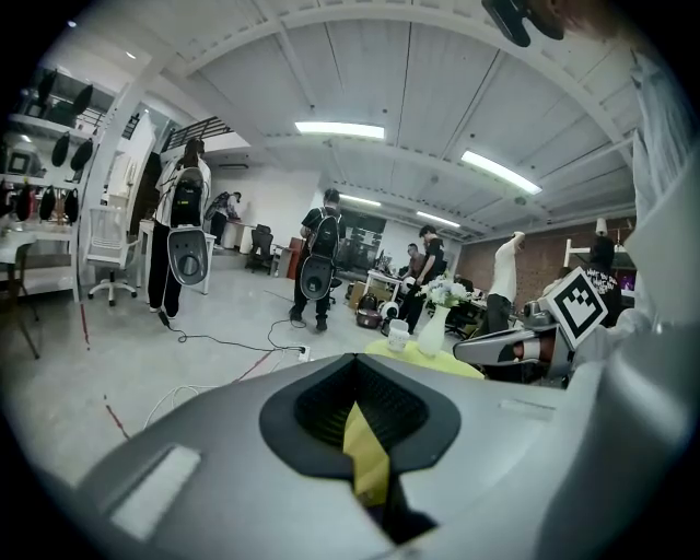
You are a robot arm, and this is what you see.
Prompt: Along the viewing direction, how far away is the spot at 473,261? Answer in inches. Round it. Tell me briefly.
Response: The spot at 473,261 lies at roughly 177 in from the camera.

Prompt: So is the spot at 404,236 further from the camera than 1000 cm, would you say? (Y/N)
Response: N.

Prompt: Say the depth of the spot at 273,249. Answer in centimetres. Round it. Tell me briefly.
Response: Seen from the camera, the spot at 273,249 lies at a depth of 358 cm.

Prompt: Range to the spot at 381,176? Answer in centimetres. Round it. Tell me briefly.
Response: The spot at 381,176 sits 336 cm from the camera.

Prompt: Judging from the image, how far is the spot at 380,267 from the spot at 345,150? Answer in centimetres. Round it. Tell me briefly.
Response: Taking depth into account, the spot at 380,267 and the spot at 345,150 are 244 cm apart.

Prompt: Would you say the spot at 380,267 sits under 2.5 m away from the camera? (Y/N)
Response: N.

